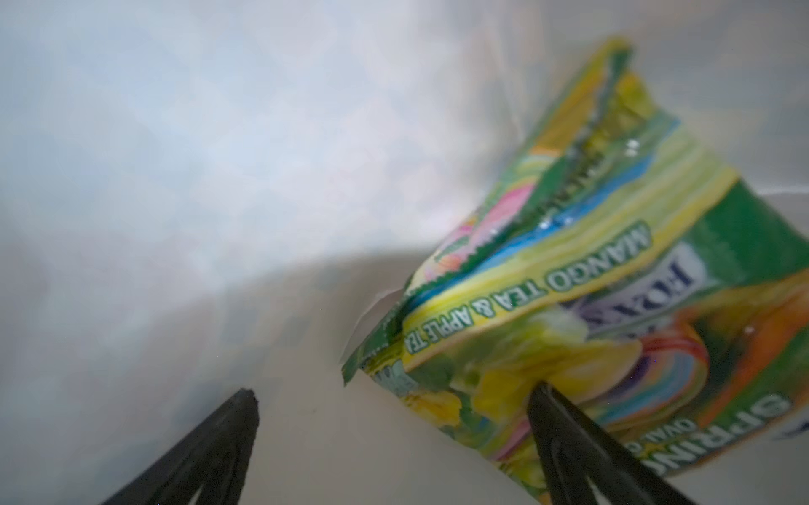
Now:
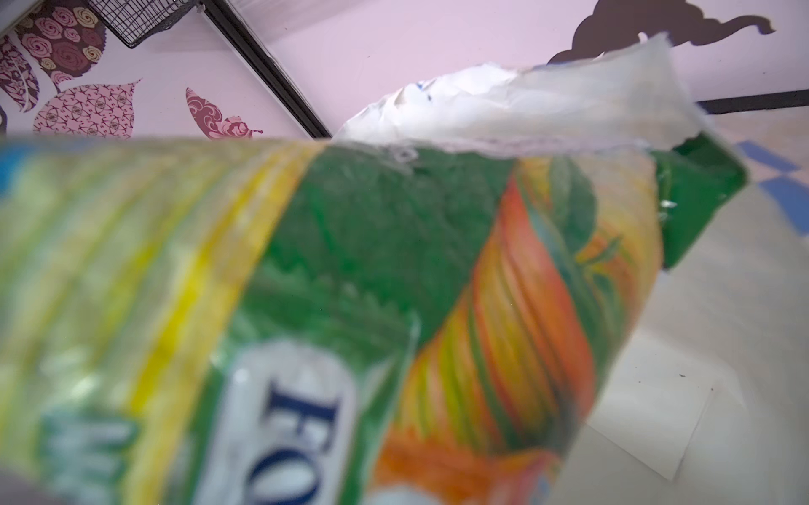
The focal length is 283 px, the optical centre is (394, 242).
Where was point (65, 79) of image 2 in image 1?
out of view
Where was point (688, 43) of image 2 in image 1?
out of view
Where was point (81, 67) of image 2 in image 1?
out of view
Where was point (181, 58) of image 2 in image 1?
out of view
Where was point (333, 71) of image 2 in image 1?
out of view
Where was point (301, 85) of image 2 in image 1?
out of view
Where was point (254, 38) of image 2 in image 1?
out of view
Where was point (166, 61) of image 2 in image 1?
out of view
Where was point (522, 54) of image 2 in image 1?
out of view
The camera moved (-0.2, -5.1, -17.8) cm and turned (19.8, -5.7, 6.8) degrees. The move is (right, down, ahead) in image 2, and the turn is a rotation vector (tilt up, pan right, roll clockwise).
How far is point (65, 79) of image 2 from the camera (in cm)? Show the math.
Match in image 1: out of view, so can't triangulate
Depth by eye ≈ 39.0 cm
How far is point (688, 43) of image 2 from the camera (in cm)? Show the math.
Match in image 1: out of view, so can't triangulate
Depth by eye ≈ 31.6 cm
